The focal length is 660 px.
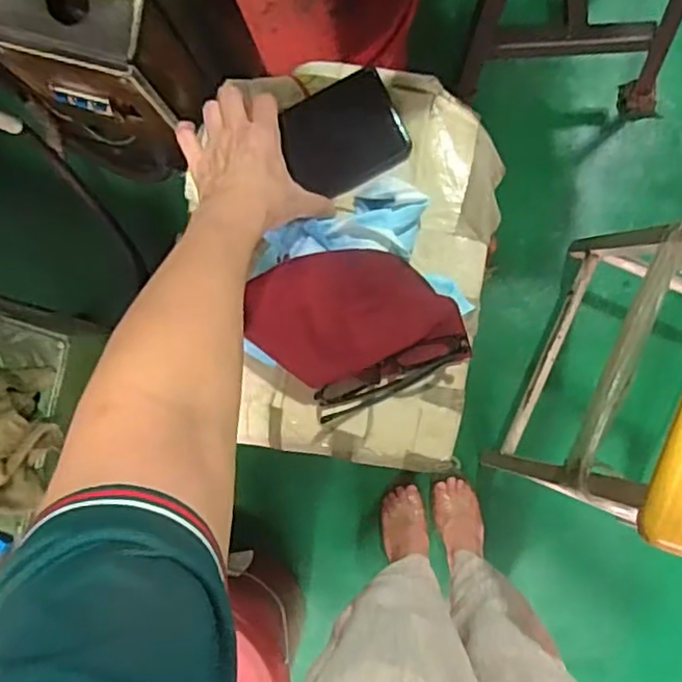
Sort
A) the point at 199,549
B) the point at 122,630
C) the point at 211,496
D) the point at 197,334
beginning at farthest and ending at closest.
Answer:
the point at 197,334
the point at 211,496
the point at 199,549
the point at 122,630

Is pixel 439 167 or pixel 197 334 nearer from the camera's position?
pixel 197 334

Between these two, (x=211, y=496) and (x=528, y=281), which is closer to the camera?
(x=211, y=496)

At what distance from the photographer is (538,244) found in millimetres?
1214

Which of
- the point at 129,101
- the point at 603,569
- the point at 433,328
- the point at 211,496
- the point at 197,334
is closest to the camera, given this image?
the point at 211,496

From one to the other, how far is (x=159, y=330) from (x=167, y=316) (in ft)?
0.035

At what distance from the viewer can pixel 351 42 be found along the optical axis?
88.7cm

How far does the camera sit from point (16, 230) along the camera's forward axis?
1.292 meters

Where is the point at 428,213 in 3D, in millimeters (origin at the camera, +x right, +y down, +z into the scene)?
(72, -97, 548)

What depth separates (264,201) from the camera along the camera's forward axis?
18.04 inches

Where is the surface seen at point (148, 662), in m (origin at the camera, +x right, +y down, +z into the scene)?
(-0.052, 0.087, 0.170)

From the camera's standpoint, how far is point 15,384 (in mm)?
536

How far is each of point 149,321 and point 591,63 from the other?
1.140m

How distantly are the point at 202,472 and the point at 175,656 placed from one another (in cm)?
8.9

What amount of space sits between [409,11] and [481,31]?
13.6 cm

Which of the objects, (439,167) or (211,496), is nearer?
(211,496)

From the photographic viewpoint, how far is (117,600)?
18.3 centimetres

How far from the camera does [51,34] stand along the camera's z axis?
564mm

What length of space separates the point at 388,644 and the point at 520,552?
2.120 ft

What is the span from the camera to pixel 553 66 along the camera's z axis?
3.996ft

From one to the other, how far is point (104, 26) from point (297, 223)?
0.210 m

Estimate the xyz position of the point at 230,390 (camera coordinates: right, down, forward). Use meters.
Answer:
(-0.054, 0.027, 0.329)

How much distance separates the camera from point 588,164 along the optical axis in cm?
120.6
